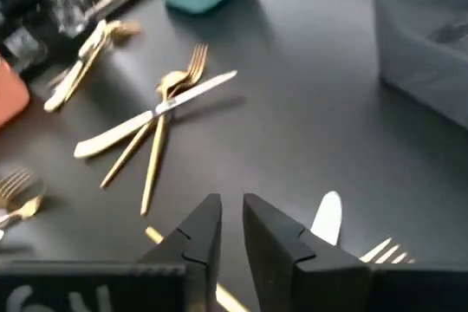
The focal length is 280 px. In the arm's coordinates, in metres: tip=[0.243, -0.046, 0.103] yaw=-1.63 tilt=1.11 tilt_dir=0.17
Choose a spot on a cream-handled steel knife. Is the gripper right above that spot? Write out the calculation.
Cream-handled steel knife: at (92, 146)
Spot straight below the gripper: (288, 282)
Offset right in the picture ~ -0.200 m
Offset up in the picture ~ 0.170 m
Picture right, in the arm's axes = (cos(yaw), sin(yaw)) = (cos(-1.63), sin(-1.63)) = (-0.059, -0.998)
Picture up, in the arm's axes = (-sin(yaw), cos(yaw)) = (0.998, -0.059)
Move = offset right * picture right + offset up * picture up = -0.200 * (-0.059, -0.998) + 0.170 * (0.998, -0.059) = (0.181, 0.190) m
Target = tip + move = (0.243, -0.046) + (0.181, 0.190) = (0.424, 0.144) m
Length of the move = sqrt(0.181**2 + 0.190**2) = 0.262 m
Lined up (within 0.02 m)? 0.262 >= 0.02, so no
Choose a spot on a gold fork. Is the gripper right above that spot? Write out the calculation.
Gold fork: at (196, 74)
Spot straight below the gripper: (288, 282)
Offset right in the picture ~ -0.066 m
Offset up in the picture ~ 0.247 m
Picture right, in the arm's axes = (cos(yaw), sin(yaw)) = (cos(-1.63), sin(-1.63)) = (-0.059, -0.998)
Picture up, in the arm's axes = (-sin(yaw), cos(yaw)) = (0.998, -0.059)
Move = offset right * picture right + offset up * picture up = -0.066 * (-0.059, -0.998) + 0.247 * (0.998, -0.059) = (0.250, 0.051) m
Target = tip + move = (0.243, -0.046) + (0.250, 0.051) = (0.493, 0.005) m
Length of the move = sqrt(0.250**2 + 0.051**2) = 0.255 m
Lined up (within 0.02 m)? 0.255 >= 0.02, so no
